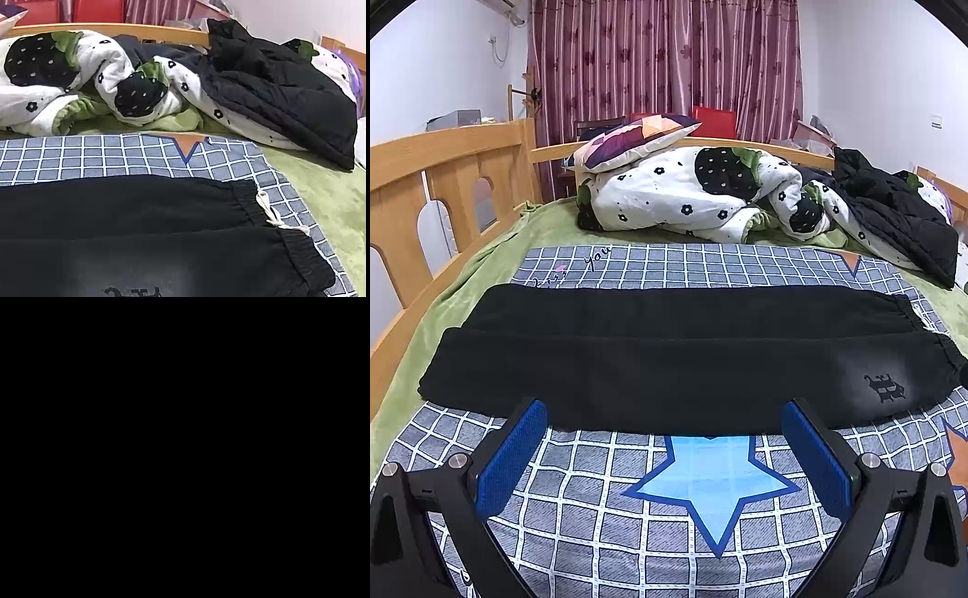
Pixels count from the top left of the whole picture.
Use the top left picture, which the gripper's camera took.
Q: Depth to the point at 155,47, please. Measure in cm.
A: Around 94.8 cm.
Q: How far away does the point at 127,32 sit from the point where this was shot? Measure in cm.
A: Around 104.7 cm.
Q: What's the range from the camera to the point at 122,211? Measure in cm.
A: Around 44.1 cm.
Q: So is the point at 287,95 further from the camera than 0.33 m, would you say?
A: Yes.
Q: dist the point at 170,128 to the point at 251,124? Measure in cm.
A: Around 22.3 cm.
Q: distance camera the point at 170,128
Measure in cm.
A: Around 80.5 cm.
